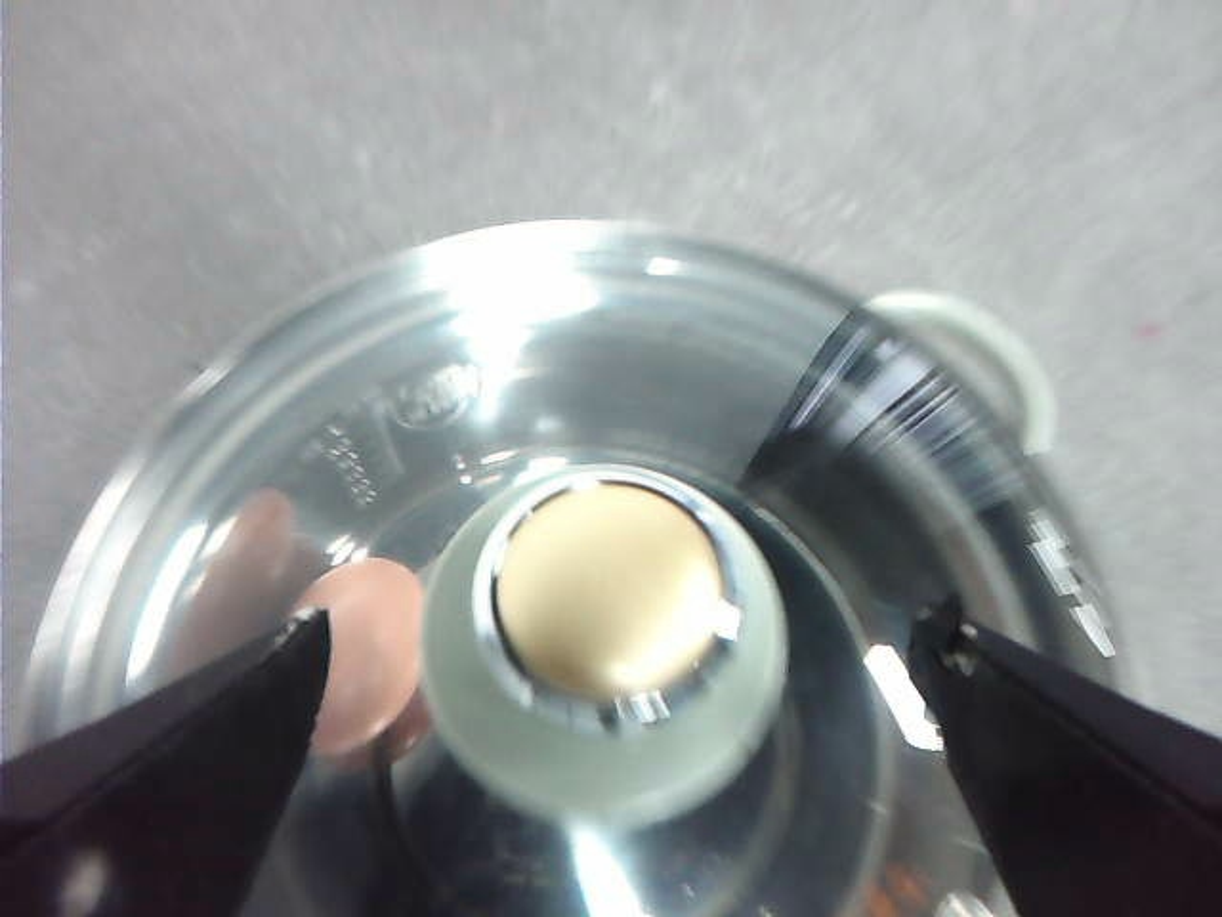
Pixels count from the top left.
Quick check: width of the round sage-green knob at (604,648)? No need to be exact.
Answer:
About 0.04 metres
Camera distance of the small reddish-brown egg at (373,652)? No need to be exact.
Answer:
About 0.26 metres
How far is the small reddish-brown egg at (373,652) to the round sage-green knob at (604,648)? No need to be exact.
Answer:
About 0.13 metres
